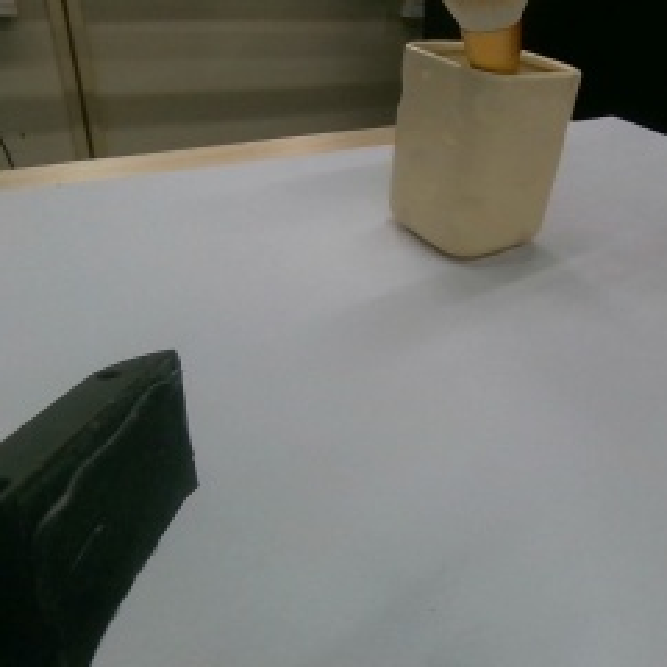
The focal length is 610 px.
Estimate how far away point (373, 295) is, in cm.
32.3
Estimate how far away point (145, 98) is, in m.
1.416
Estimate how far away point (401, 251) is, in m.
0.369
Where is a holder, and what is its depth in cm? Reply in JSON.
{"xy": [482, 148], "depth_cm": 32.0}
